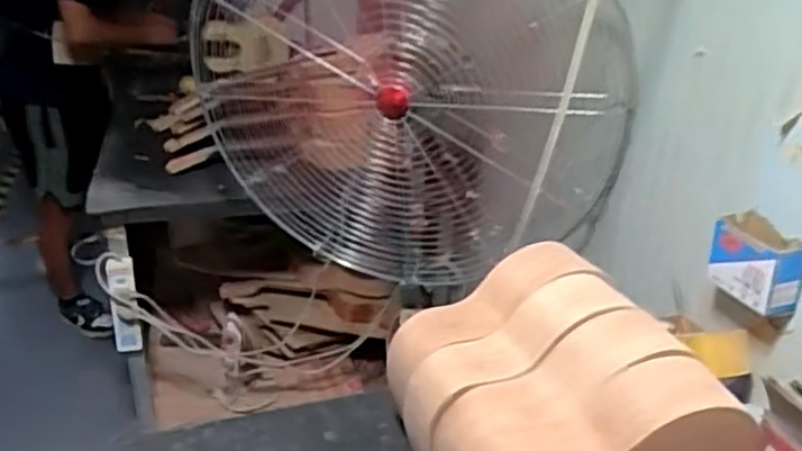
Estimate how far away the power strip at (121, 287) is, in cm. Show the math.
Endpoints: (117, 258), (130, 353)
Real size ≈ 21.6 cm
Size in pixels = √((130 - 117)² + (353 - 258)²) = 96 px
Focal length ≈ 740 px
Distance from the camera = focal length × real size / size in pixels = 740 × 21.6 / 96 = 166.5 cm
